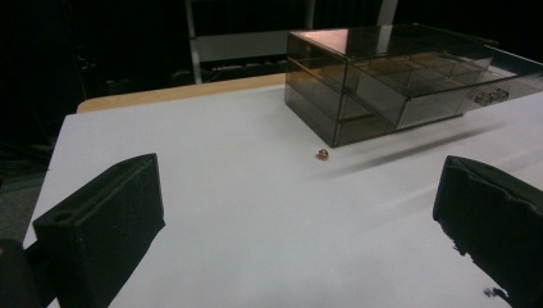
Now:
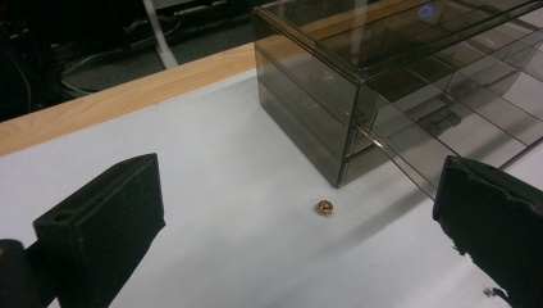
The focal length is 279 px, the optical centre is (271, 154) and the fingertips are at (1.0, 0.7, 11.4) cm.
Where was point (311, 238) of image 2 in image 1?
[311, 169]
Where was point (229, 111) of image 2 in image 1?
[262, 104]
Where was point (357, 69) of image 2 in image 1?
[348, 56]
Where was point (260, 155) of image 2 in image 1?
[280, 128]
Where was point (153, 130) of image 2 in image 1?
[205, 108]
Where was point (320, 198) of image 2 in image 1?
[320, 149]
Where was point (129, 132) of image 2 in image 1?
[189, 107]
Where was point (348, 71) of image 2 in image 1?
[342, 56]
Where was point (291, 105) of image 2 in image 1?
[306, 94]
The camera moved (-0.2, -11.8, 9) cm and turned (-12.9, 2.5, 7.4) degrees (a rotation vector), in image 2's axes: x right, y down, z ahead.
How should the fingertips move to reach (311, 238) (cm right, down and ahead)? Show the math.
Same point in image 1: (311, 169)
Lens distortion: small
Corrected for the turn = (311, 169) rotated by (12.9, -2.5, -7.4) degrees = (297, 101)
Shift in y = 101 − 238 = -137 px
Pixels from centre = 101 − 154 = -53 px
Depth = (focal length × move down − pixels from centre × move ahead) / shift = (279 × (-11.8) − (-53) × 9) / (-137) = (-3292.2 − (-477)) / (-137) = -2815.2 / (-137) = 20.5 cm
Right of the camera = (x − centre x) × depth / focal length = (311 − 271) × 20.5 / 279 = 2.9 cm
Down from the camera = (y − centre y) × depth / focal length = (238 − 154) × 20.5 / 279 = 6.2 cm
Offset = (right, down, depth) − fingertips = (2.9, 6.2, 20.5) − (1.0, 0.7, 11.4) = (1.9, 5.5, 9.1) cm
Would the fingertips close on that exact spot? no
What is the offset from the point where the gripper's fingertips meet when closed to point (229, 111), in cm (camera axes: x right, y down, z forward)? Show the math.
Same point in image 1: (262, 104)
Lens distortion: small
Corrected for the turn = (262, 104) rotated by (12.9, -2.5, -7.4) degrees = (238, 38)
Shift in y = 38 − 111 = -73 px
Pixels from centre = 38 − 154 = -116 px
Depth = (focal length × move down − pixels from centre × move ahead) / shift = (279 × (-11.8) − (-116) × 9) / (-73) = (-3292.2 − (-1044)) / (-73) = -2248.2 / (-73) = 30.8 cm
Right of the camera = (x − centre x) × depth / focal length = (229 − 271) × 30.8 / 279 = -4.6 cm
Down from the camera = (y − centre y) × depth / focal length = (111 − 154) × 30.8 / 279 = -4.7 cm
Offset = (right, down, depth) − fingertips = (-4.6, -4.7, 30.8) − (1.0, 0.7, 11.4) = (-5.6, -5.4, 19.4) cm
Would the fingertips close on that exact spot? no
